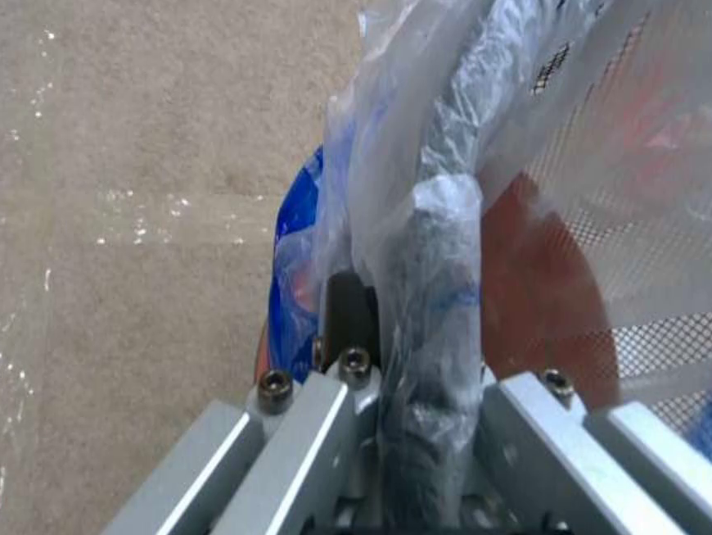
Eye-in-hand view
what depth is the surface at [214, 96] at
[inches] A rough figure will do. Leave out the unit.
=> 18
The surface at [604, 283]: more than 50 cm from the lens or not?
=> No
